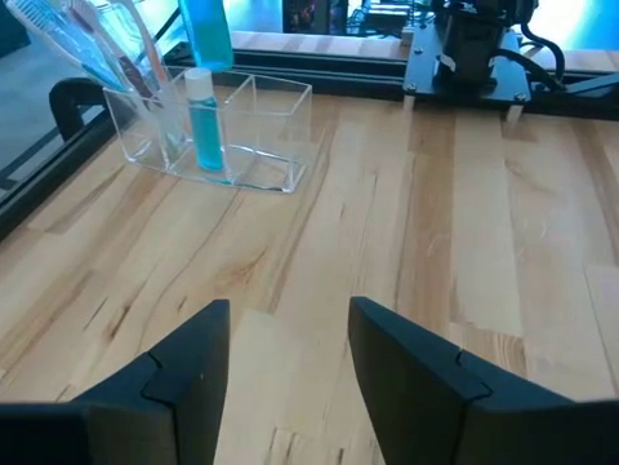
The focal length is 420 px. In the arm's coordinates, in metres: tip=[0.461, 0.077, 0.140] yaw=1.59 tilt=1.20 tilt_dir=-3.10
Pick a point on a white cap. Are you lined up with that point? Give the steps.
White cap: pixel (196, 75)
Going straight down, the gripper lands: below the image
Gap right in the image ~ -0.063 m
Gap up in the image ~ 0.280 m
Image right, in the arm's axes = (cos(yaw), sin(yaw)) = (cos(1.59), sin(1.59)) = (-0.019, 1.000)
Image up, in the arm's axes = (-sin(yaw), cos(yaw)) = (-1.000, -0.019)
Move = gap right * image right + gap up * image up = -0.063 * (-0.019, 1.000) + 0.280 * (-1.000, -0.019) = (-0.279, -0.068) m
Target = tip + move = (0.461, 0.077) + (-0.279, -0.068) = (0.182, 0.009) m
Length of the move = sqrt((-0.279)**2 + (-0.068)**2) = 0.287 m
Lined up (within 0.02 m)? 0.287 >= 0.02, so no
